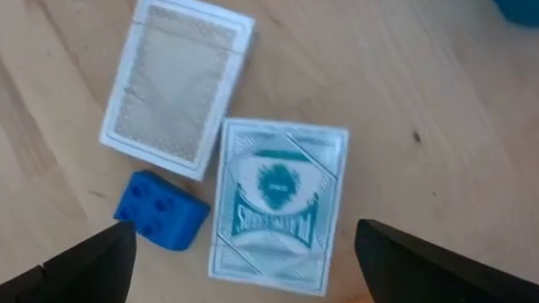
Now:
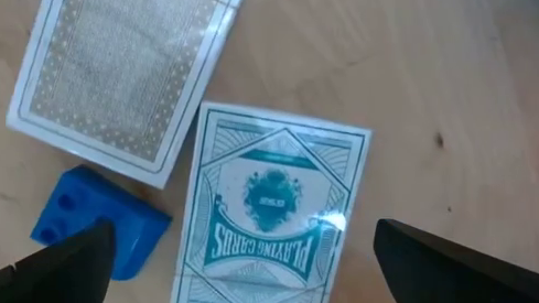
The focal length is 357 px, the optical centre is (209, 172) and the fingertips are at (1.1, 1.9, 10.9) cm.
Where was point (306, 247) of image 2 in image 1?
[307, 221]
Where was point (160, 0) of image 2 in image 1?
[194, 54]
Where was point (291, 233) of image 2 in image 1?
[294, 210]
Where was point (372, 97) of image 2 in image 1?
[356, 108]
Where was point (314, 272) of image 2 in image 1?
[315, 241]
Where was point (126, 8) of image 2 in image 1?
[172, 62]
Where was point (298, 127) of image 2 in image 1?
[293, 131]
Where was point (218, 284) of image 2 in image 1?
[243, 252]
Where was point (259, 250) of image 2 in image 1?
[271, 224]
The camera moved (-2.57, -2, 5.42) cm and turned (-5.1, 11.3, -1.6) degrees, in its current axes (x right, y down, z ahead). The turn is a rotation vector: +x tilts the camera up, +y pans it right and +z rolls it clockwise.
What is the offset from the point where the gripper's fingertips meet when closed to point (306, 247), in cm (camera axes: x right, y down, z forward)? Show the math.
Match in image 1: (307, 221)
Lens distortion: small
Corrected for the turn = (307, 221) rotated by (5.1, -11.3, 1.6) degrees = (233, 189)
Parallax in x = 233 − 306 = -73 px
Pixels from centre = 233 − 209 = 24 px
Depth = (focal length × move right − pixels from centre × move ahead) / parallax = (357 × (-2.57) − 24 × 5.42) / (-73) = (-917.49 − 130.08) / (-73) = -1047.57 / (-73) = 14.4 cm
Right of the camera = (x − centre x) × depth / focal length = (306 − 209) × 14.4 / 357 = 3.9 cm
Down from the camera = (y − centre y) × depth / focal length = (247 − 172) × 14.4 / 357 = 3.0 cm
Offset = (right, down, depth) − fingertips = (3.9, 3.0, 14.4) − (1.1, 1.9, 10.9) = (2.8, 1.1, 3.5) cm
Would closing now pinch that exact spot? no
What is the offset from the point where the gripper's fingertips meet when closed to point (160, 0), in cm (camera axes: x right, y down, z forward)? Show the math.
Match in image 1: (194, 54)
Lens distortion: small
Corrected for the turn = (194, 54) rotated by (5.1, -11.3, 1.6) degrees = (124, 12)
Parallax in x = 124 − 160 = -36 px
Pixels from centre = 124 − 209 = -85 px
Depth = (focal length × move right − pixels from centre × move ahead) / parallax = (357 × (-2.57) − (-85) × 5.42) / (-36) = (-917.49 − (-460.7)) / (-36) = -456.79 / (-36) = 12.7 cm
Right of the camera = (x − centre x) × depth / focal length = (160 − 209) × 12.7 / 357 = -1.7 cm
Down from the camera = (y − centre y) × depth / focal length = (0 − 172) × 12.7 / 357 = -6.1 cm
Offset = (right, down, depth) − fingertips = (-1.7, -6.1, 12.7) − (1.1, 1.9, 10.9) = (-2.8, -8.0, 1.8) cm
Would closing now pinch that exact spot? no
